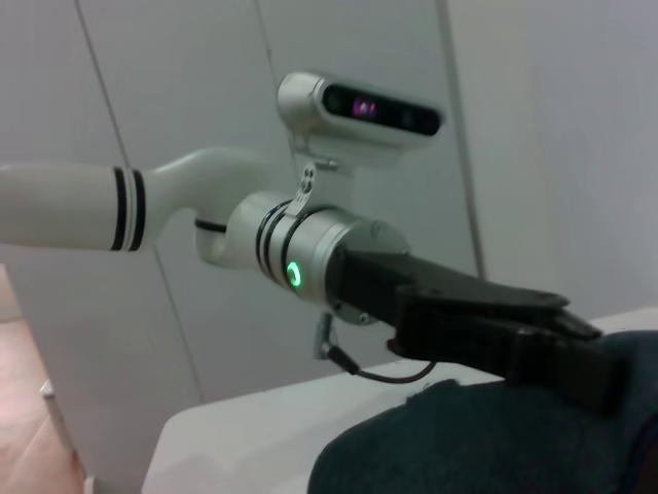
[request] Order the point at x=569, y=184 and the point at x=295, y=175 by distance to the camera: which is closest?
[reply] the point at x=569, y=184
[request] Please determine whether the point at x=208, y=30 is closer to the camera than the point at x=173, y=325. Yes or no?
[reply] yes
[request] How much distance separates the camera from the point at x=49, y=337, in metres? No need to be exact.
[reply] 1.5 meters
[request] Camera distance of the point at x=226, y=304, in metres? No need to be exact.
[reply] 1.4 meters
